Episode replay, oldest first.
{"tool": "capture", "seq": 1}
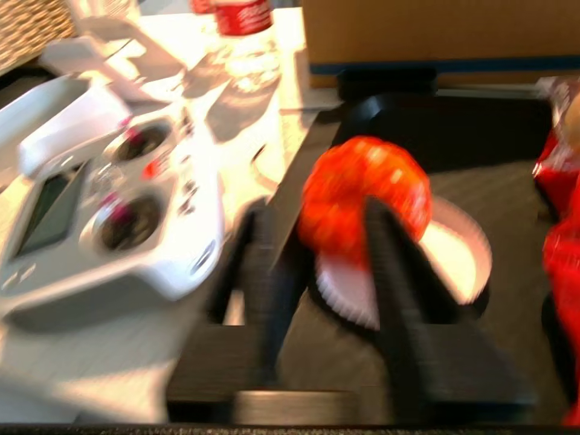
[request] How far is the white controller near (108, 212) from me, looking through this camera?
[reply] 26.4cm
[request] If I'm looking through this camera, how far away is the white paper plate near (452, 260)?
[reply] 25.4cm
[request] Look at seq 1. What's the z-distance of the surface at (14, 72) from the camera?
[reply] 57.8cm
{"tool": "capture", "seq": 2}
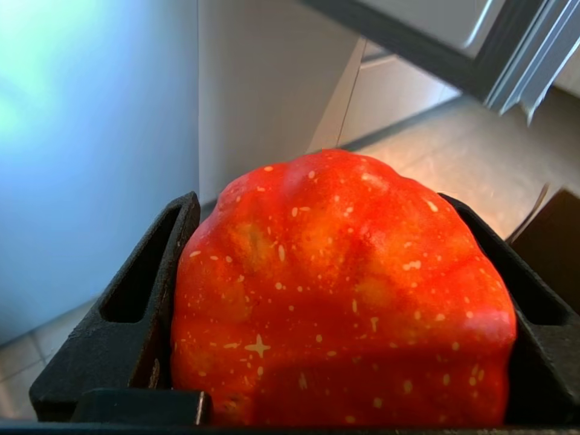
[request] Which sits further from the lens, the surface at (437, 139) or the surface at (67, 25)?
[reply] The surface at (437, 139)
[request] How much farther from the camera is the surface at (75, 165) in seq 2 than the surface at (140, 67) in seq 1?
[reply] 19.5cm
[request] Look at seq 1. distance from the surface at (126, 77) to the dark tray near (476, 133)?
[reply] 38.1cm
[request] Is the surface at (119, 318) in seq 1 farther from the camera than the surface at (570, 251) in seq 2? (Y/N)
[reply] N
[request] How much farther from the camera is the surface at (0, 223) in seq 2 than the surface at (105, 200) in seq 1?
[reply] 41.0cm
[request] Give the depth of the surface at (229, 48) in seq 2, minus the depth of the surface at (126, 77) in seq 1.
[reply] 42.3cm
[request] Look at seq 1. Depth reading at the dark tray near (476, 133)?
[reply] 34.2cm
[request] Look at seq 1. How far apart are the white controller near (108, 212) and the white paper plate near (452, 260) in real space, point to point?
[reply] 23.2cm
